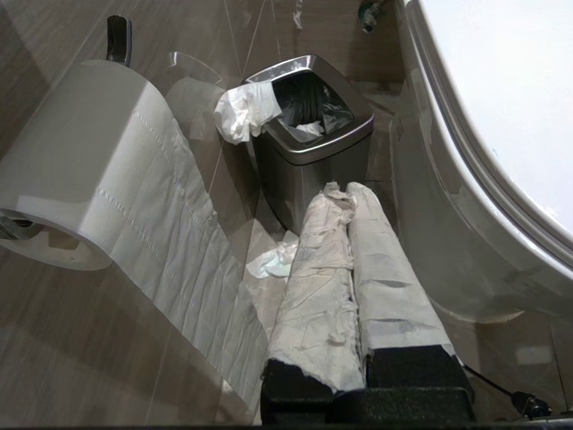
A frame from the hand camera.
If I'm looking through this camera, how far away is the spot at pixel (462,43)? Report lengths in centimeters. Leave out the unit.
47.0
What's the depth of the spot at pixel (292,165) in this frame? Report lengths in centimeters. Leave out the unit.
67.1
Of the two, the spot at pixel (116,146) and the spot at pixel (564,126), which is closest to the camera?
spot at pixel (116,146)
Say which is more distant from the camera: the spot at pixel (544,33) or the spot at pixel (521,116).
spot at pixel (544,33)
